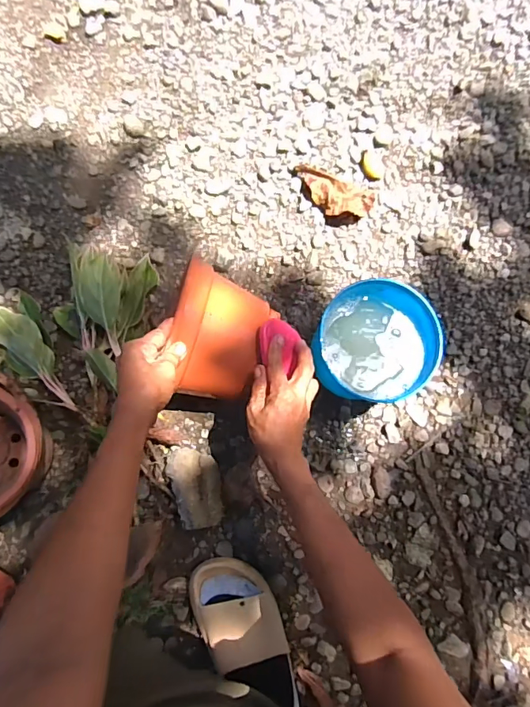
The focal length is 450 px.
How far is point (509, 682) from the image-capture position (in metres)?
0.603

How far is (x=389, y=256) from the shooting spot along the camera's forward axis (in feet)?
2.534

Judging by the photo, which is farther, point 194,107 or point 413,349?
point 194,107

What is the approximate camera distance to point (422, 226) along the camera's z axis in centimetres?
78.5

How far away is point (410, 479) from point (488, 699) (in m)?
0.325

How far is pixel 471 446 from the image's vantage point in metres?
0.689

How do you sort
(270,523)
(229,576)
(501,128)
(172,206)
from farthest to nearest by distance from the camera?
(501,128)
(172,206)
(270,523)
(229,576)

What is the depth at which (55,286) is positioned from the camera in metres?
0.708

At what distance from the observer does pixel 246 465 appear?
2.150 ft

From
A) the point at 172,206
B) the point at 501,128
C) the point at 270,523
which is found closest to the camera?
the point at 270,523

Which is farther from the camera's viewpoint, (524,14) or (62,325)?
(524,14)

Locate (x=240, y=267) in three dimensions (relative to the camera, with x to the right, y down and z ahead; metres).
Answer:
(-0.042, -0.131, 0.740)

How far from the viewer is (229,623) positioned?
0.550 meters

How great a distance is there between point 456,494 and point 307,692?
0.363 m

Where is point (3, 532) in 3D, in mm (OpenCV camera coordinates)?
(-383, 263, 602)

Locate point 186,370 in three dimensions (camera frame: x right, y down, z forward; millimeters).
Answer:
(-98, 25, 546)

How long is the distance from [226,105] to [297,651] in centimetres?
87.7

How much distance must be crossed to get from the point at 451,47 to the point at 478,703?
1060 mm

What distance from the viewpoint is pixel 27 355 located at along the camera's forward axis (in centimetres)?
64.1

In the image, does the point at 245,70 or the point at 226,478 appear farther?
the point at 245,70

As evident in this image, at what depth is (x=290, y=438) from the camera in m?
0.490

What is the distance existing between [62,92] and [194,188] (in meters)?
0.289

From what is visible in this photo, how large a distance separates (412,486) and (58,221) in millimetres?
699
